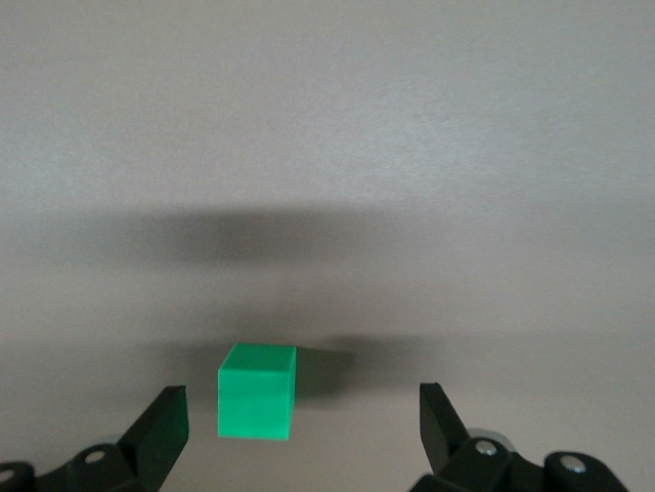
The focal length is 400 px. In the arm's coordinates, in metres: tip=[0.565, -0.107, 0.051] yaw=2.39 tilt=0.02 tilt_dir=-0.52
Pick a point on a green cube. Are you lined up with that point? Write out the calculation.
Green cube: at (258, 373)
Where the gripper would land: (311, 343)
Error right in the image ≈ -0.023 m
Error up in the image ≈ -0.004 m
Image right, in the arm's axes = (cos(yaw), sin(yaw)) = (cos(2.39), sin(2.39)) = (-0.731, 0.683)
Image up, in the arm's axes = (-sin(yaw), cos(yaw)) = (-0.683, -0.731)
Move = error right × image right + error up × image up = -0.023 × (-0.731, 0.683) + (-0.004) × (-0.683, -0.731) = (0.020, -0.013) m
Target = tip + move = (0.565, -0.107) + (0.020, -0.013) = (0.585, -0.120) m
Length of the move = √(0.020² + (-0.013)²) = 0.024 m
Lined up (within 0.02 m)? 0.024 ≥ 0.02, so no
